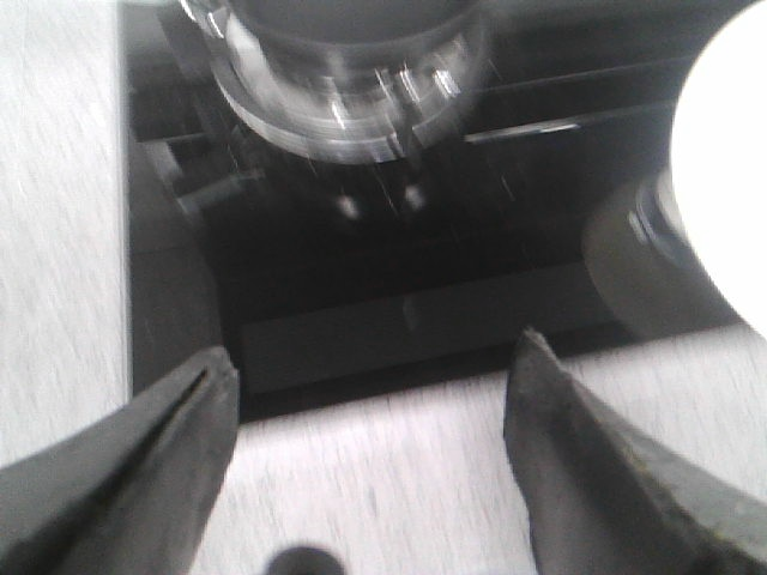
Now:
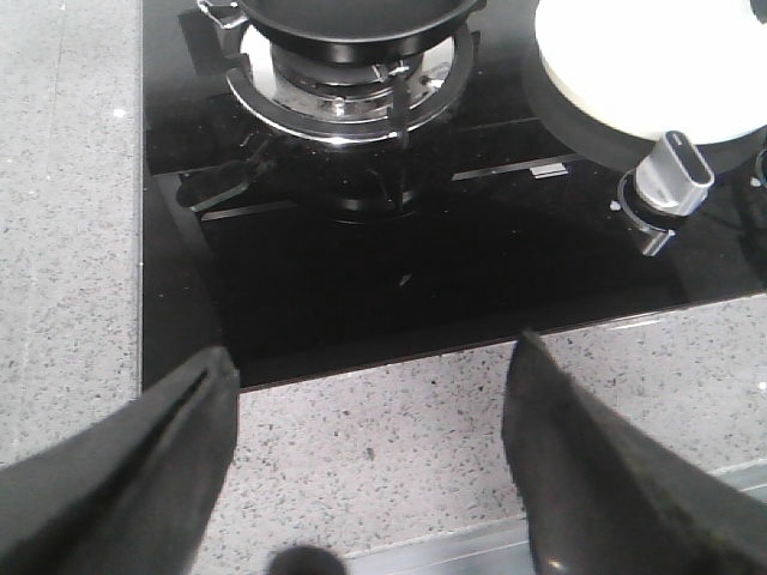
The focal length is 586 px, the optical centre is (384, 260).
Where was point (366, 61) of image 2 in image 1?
[366, 64]
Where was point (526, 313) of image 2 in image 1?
hidden
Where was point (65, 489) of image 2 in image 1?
on the gripper
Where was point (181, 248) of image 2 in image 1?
[167, 265]
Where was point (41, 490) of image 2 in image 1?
on the gripper
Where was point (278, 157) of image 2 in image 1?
[269, 161]
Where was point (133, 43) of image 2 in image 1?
[107, 26]
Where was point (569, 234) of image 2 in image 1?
[579, 250]
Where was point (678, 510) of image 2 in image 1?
on the gripper
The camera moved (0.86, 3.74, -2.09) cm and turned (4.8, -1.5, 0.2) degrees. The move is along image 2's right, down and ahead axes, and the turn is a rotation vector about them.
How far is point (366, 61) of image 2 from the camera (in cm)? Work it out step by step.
Same point in image 1: (366, 64)
Lens distortion: small
Corrected for the turn = (366, 64) rotated by (-4.8, 1.5, -0.2) degrees = (381, 117)
Shift in y = 117 - 61 = 56 px
Pixels from centre = 117 - 260 = -143 px
Depth = (focal length * move down - pixels from centre * move ahead) / shift = (586 * 3.74 - (-143) * (-2.09)) / 56 = (2191.64 - 298.87) / 56 = 1892.77 / 56 = 33.8 cm
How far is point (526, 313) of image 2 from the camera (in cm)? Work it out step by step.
Same point in image 1: hidden, so can't triangulate
Depth ~ 32.3 cm
